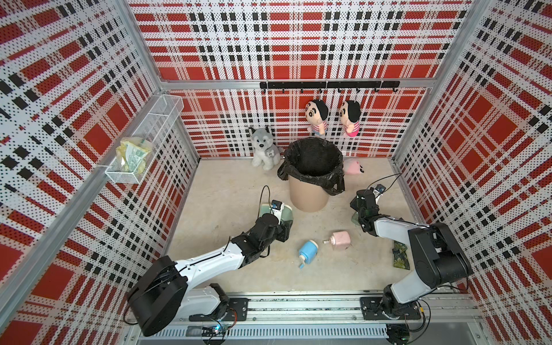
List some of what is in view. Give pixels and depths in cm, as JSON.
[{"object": "pink plush toy", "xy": [354, 168], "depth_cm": 109.6}, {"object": "grey husky plush", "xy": [266, 154], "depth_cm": 111.0}, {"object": "black trash bag", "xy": [314, 159], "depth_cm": 98.8}]
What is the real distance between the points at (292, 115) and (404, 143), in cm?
63.7
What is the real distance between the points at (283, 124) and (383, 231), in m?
0.724
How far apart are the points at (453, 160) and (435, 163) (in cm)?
10.0
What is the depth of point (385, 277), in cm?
81.7
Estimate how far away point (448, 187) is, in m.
0.876
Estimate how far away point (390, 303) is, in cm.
65.9
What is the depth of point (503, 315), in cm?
65.8
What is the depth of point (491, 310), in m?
0.697
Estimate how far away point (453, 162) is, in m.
0.854
